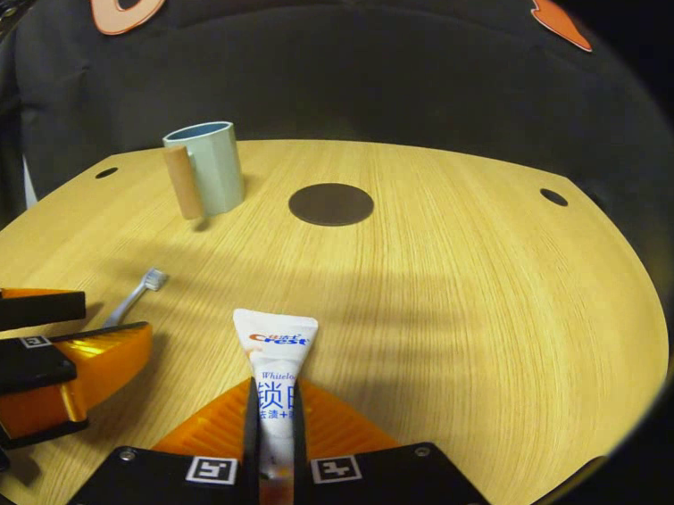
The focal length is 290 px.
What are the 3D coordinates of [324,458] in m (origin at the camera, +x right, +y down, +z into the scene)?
(0.001, 0.077, 0.072)

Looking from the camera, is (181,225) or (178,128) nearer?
(181,225)

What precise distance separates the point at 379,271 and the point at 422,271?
0.04 meters

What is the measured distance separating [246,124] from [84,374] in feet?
1.78

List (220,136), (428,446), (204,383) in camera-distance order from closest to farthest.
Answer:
(428,446)
(204,383)
(220,136)

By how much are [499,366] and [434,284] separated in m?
0.09

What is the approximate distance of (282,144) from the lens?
0.49 m

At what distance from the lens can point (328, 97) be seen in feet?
1.42

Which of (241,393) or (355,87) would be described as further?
(355,87)

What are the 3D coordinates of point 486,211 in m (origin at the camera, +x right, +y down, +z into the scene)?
(0.191, -0.058, 0.319)

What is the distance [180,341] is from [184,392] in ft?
0.14

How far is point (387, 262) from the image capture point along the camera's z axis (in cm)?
24.1

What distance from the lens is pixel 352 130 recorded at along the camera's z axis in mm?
483

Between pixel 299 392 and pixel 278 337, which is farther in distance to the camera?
pixel 278 337

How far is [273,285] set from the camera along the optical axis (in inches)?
8.41

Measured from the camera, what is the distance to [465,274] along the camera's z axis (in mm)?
231

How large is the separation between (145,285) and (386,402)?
211 millimetres

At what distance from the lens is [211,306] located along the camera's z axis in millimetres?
193

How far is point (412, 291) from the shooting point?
215 mm

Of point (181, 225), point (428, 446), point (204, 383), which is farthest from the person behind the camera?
point (181, 225)

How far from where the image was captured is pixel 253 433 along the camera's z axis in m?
0.08

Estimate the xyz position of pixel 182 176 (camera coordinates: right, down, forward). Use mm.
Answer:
(-137, -81, 223)

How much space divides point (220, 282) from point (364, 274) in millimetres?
117
